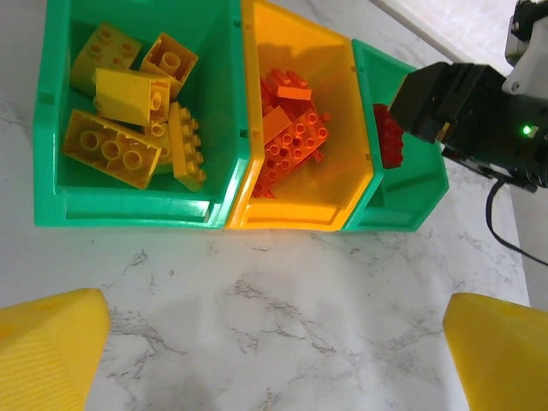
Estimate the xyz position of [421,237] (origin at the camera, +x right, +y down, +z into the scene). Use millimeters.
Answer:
(197, 44, 442)

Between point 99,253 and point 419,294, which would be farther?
point 419,294

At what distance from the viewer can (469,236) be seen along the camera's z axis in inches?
20.03

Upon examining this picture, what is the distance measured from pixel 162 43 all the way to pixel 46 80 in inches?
4.13

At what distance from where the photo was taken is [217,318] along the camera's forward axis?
269 millimetres

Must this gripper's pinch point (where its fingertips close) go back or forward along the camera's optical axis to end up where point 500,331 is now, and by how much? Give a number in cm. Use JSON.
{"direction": "back", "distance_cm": 2.2}

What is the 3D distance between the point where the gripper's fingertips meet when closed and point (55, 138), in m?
0.147

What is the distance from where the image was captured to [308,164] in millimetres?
350

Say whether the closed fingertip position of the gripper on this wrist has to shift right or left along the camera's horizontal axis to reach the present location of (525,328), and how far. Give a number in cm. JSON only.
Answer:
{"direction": "right", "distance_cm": 5.3}

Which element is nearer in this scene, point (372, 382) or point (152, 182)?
point (152, 182)

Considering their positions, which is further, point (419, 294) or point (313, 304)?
point (419, 294)

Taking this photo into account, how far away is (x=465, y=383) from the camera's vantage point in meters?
0.086

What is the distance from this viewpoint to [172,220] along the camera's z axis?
0.231 meters

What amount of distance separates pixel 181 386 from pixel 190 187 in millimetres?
146

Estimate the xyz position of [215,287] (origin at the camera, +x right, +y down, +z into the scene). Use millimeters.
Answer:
(-47, 68, 274)

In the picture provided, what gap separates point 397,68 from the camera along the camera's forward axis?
0.359m

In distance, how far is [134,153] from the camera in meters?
0.225

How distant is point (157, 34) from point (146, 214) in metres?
0.156

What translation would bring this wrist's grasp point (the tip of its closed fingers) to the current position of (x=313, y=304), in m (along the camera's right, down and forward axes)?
(0.038, 0.067, 0.227)

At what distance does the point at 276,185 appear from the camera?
323mm

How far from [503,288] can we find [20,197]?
0.636 metres

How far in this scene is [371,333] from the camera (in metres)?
0.354

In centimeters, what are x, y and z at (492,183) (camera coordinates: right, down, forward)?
(39.4, -3.7, 59.5)

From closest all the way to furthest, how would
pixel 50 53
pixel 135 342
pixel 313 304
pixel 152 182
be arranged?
pixel 50 53 < pixel 135 342 < pixel 152 182 < pixel 313 304

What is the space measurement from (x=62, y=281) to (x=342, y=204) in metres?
0.226

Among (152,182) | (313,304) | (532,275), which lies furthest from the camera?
(532,275)

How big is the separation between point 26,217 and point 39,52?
0.401 ft
